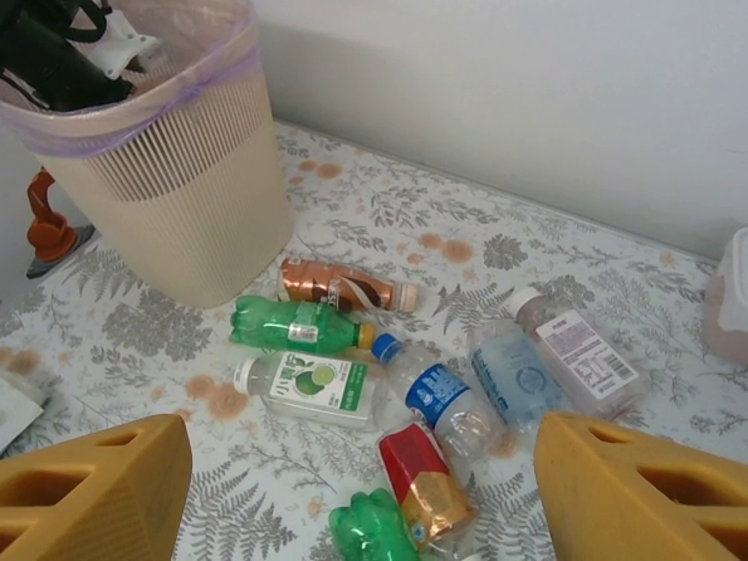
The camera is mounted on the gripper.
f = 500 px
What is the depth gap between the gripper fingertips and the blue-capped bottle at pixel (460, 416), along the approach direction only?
28 cm from the fingertips.
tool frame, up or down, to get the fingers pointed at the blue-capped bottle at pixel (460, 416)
It's down.
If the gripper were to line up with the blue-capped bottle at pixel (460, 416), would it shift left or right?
Right, judging by the image.
